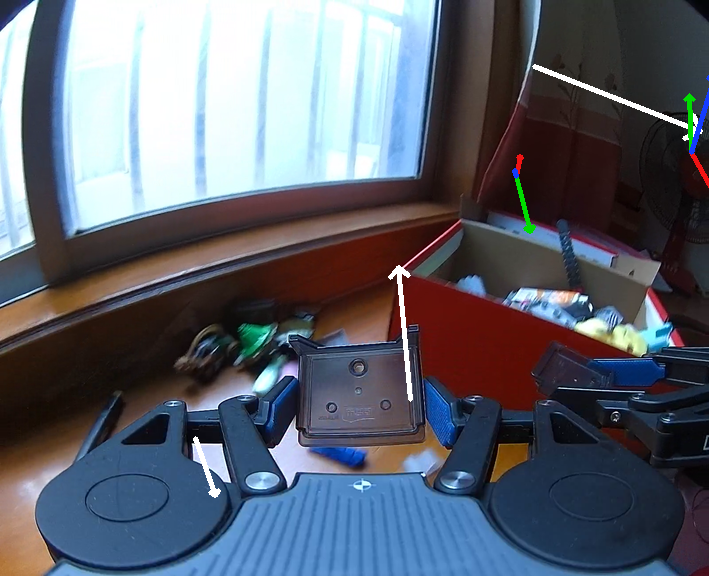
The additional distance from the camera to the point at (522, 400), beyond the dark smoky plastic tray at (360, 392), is 15 cm.
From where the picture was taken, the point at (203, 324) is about 35 cm away.
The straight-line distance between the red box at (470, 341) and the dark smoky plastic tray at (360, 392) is 19 cm.
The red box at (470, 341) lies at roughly 30 cm from the camera.
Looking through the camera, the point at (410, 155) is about 66 cm away.
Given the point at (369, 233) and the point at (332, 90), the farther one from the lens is the point at (332, 90).
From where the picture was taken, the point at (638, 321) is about 37 cm away.
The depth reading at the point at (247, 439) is 7 cm.
